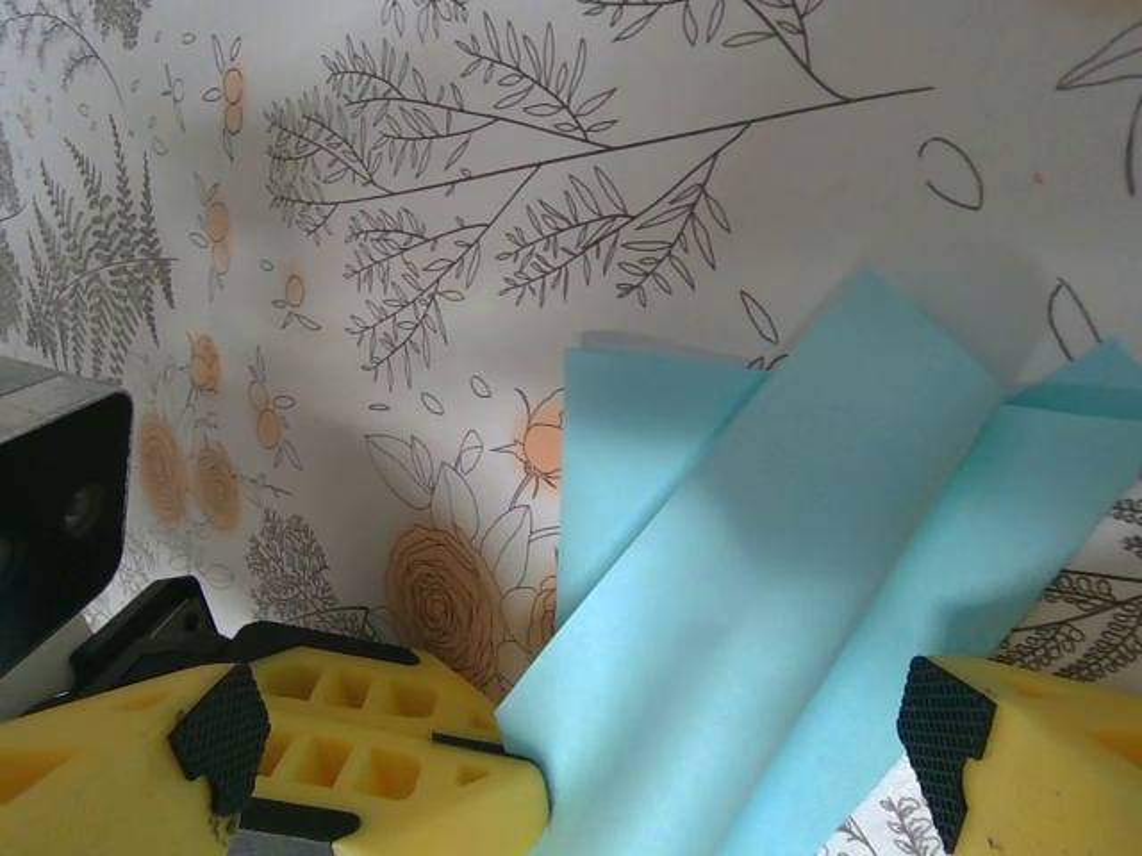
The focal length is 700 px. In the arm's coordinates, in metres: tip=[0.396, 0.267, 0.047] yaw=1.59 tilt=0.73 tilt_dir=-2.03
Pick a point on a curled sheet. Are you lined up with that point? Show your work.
Curled sheet: pixel (661, 712)
Spot straight below the gripper: (682, 629)
Error right in the picture ~ -0.003 m
Error up in the picture ~ -0.016 m
Picture right, in the arm's axes = (cos(yaw), sin(yaw)) = (cos(1.59), sin(1.59)) = (-0.019, 1.000)
Picture up, in the arm's axes = (-sin(yaw), cos(yaw)) = (-1.000, -0.019)
Move = error right * picture right + error up * picture up = -0.003 * (-0.019, 1.000) + (-0.016) * (-1.000, -0.019) = (0.016, -0.003) m
Goal = tip + move = (0.396, 0.267) + (0.016, -0.003) = (0.412, 0.264) m
Distance to move = sqrt(0.016**2 + (-0.003)**2) = 0.016 m
Lined up (within 0.02 m)? 0.016 < 0.02, so yes
